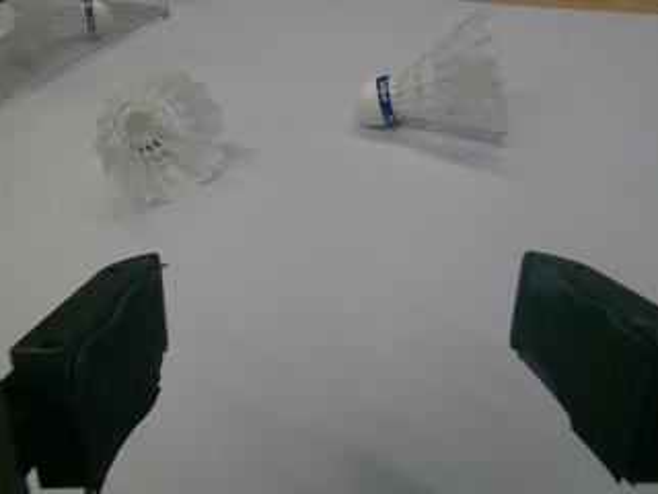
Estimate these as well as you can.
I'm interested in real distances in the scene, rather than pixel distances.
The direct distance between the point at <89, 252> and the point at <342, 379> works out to 5 in.
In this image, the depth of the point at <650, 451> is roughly 3 in.
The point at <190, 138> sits 9 in from the camera.
